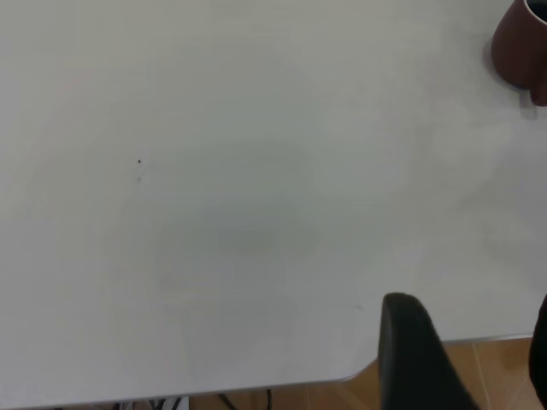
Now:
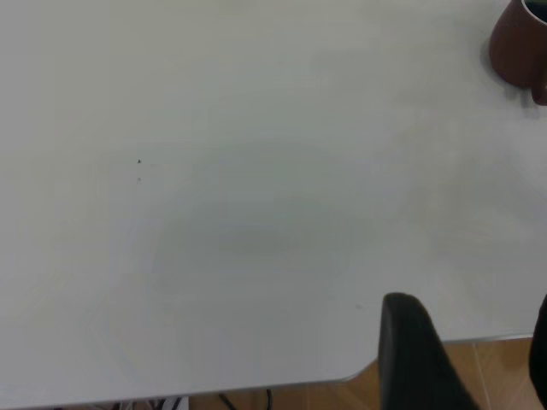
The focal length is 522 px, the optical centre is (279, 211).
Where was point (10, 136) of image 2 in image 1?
[13, 136]
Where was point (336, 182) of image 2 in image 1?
[337, 183]
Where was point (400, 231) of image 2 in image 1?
[401, 232]
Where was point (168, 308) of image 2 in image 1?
[170, 308]
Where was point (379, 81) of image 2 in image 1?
[381, 82]
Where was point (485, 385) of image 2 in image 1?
[485, 385]
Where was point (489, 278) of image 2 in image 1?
[490, 279]
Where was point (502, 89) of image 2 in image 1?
[504, 91]
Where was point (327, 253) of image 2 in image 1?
[329, 254]
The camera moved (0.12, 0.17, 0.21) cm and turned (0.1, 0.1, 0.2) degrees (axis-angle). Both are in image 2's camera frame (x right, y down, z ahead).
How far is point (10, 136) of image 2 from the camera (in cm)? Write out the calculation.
Same point in image 1: (13, 136)
Lens distortion: small
With the camera's turn undone = (13, 136) rotated by (-0.1, -0.1, -0.2) degrees = (12, 138)
Parallax in x = 12 - 10 = 2 px, too small to triangulate
Estimated depth ≈ 55.9 cm
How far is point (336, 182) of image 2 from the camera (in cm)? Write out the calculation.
Same point in image 1: (337, 183)
Lens distortion: small
With the camera's turn undone = (337, 183) rotated by (-0.1, -0.1, -0.2) degrees = (336, 184)
Parallax in y = 184 - 182 = 2 px, too small to triangulate
Estimated depth ≈ 53.2 cm
